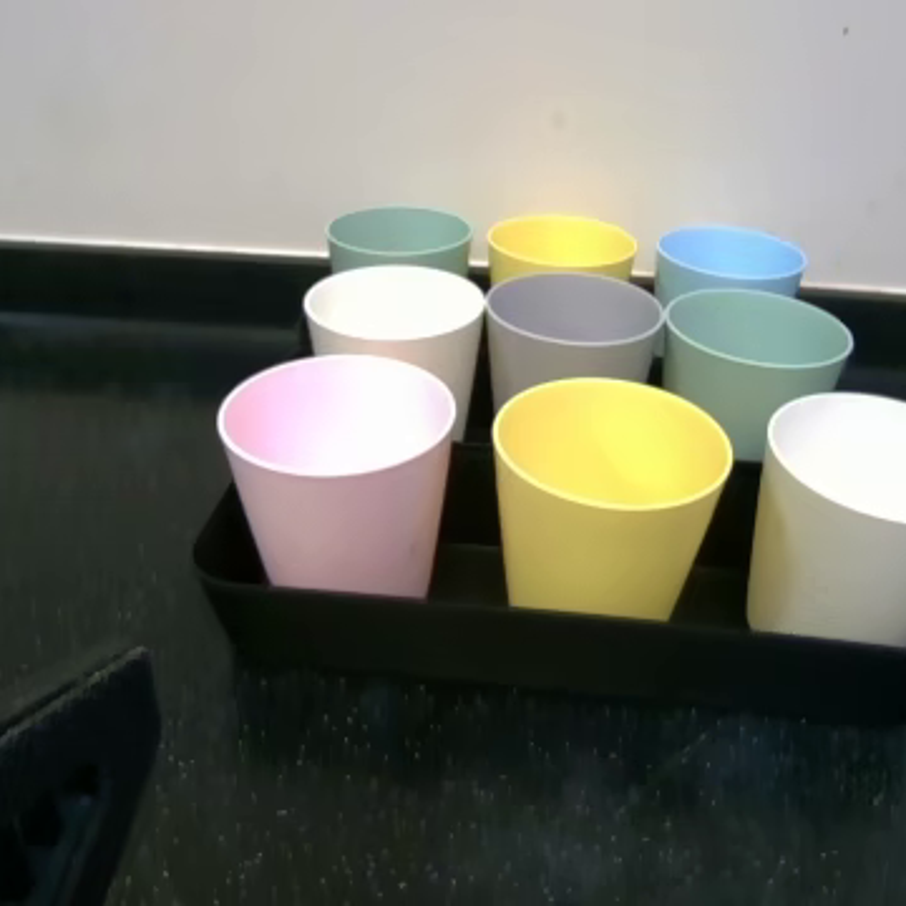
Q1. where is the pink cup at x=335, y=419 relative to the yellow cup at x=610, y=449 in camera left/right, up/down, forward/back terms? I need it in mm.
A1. 101 to the left, then 11 up, then 2 back

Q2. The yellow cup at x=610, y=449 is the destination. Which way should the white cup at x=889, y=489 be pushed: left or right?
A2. left

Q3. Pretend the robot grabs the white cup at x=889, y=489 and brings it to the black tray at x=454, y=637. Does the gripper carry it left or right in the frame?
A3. left

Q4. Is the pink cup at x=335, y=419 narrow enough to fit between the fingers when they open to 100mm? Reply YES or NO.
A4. YES.

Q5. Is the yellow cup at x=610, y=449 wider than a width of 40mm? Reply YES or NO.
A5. YES.

